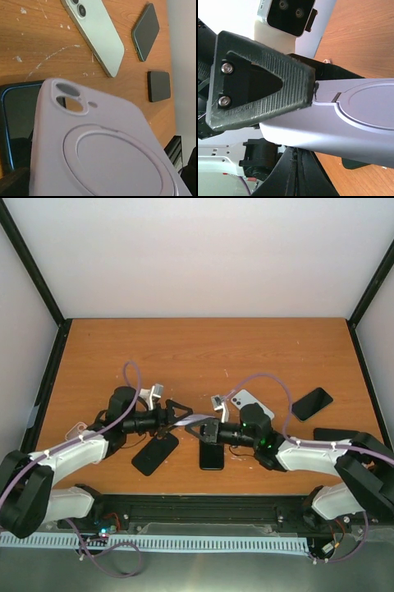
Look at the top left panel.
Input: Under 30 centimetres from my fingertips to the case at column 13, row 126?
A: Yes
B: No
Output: A
